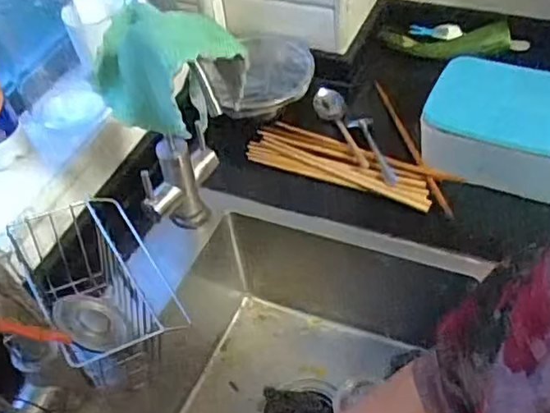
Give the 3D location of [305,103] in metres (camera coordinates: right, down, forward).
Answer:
(0.043, -0.137, 0.867)

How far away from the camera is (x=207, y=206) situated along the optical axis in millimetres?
763

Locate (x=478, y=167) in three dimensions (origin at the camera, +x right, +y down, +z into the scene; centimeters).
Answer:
(24.7, -4.4, 74.1)

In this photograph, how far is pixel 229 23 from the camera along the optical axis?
101.5cm

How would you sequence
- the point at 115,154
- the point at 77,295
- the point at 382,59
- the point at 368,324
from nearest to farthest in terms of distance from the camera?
the point at 77,295, the point at 115,154, the point at 368,324, the point at 382,59

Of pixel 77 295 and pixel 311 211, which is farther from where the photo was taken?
pixel 311 211

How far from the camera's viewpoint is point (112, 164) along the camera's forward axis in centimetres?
74.4

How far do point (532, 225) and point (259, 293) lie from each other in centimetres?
38.6

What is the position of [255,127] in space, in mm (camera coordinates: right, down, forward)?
(-26, -103, 852)

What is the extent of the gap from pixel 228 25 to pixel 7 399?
691 millimetres

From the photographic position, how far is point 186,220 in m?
0.753

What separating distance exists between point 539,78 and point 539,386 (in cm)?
60.5

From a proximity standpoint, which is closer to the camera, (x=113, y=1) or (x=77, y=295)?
(x=77, y=295)

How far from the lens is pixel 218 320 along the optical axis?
34.48 inches

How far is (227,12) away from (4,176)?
0.438 metres

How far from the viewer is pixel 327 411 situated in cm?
75.3

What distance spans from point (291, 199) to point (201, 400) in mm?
289

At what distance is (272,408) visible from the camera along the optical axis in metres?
0.742

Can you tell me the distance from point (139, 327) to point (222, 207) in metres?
0.203

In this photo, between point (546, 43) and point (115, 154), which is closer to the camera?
point (115, 154)

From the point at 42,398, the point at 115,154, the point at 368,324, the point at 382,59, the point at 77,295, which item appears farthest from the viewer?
the point at 382,59

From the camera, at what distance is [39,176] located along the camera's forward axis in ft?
2.452

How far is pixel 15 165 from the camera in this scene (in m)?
0.732
